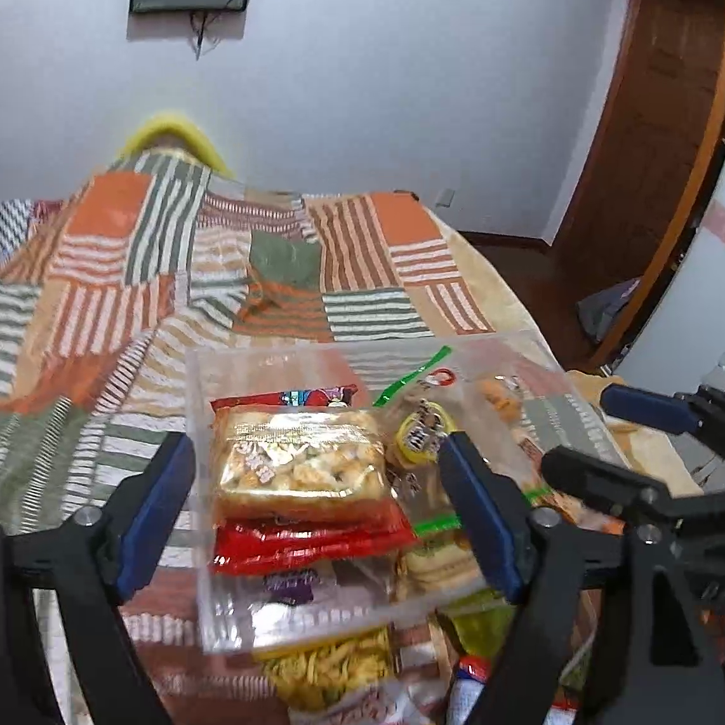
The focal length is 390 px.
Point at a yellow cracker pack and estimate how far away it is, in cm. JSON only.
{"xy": [299, 470], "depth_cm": 15.4}
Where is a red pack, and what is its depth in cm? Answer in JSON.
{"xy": [311, 544], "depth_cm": 15.2}
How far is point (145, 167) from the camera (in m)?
0.64
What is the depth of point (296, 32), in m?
1.09
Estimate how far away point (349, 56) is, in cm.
119.9
